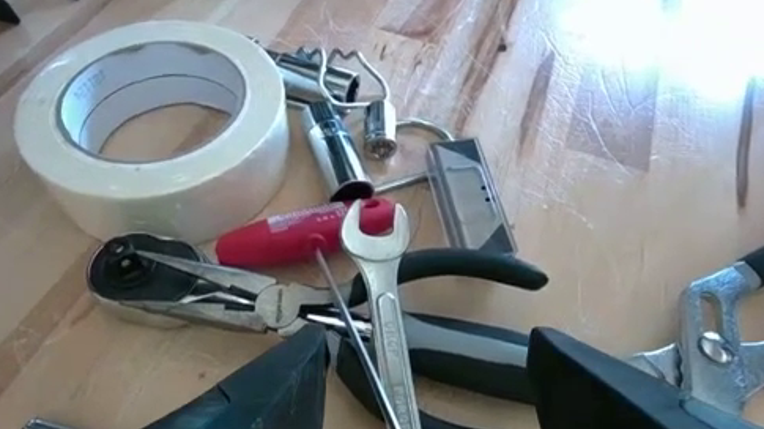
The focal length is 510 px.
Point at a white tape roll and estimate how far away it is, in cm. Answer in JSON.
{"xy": [148, 67], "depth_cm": 25.8}
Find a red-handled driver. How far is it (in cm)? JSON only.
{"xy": [274, 242], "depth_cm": 21.9}
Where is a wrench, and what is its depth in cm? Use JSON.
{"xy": [375, 251], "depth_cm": 19.4}
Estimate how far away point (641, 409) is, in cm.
6.7
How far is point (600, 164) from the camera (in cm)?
27.3
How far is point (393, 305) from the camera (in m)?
0.188
